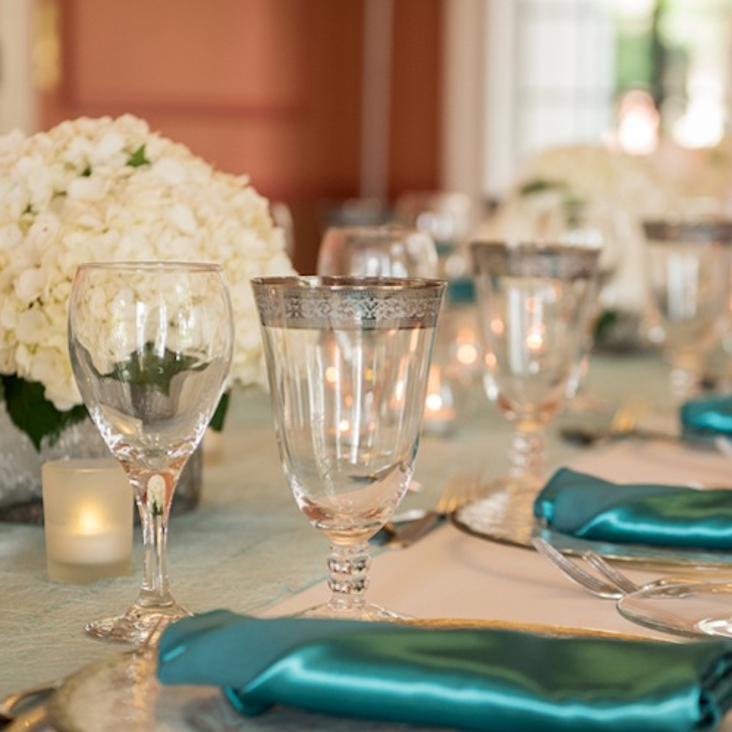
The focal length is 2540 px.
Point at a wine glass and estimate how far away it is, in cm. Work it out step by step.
Location: (148, 396)
Endpoints: (143, 643), (151, 264)
Size in the image = sqrt((151 - 143)^2 + (643 - 264)^2) = 379 px
True size ≈ 17.9 cm
Depth = focal length * true size / size in the image = 2540 * 17.9 / 379 = 120.0 cm
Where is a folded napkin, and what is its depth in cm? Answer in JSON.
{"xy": [461, 676], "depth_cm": 100.9}
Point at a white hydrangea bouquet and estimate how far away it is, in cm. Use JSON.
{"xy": [60, 233], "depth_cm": 139.7}
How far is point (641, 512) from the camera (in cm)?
142.3
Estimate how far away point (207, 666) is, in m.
1.028
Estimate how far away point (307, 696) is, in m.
1.017
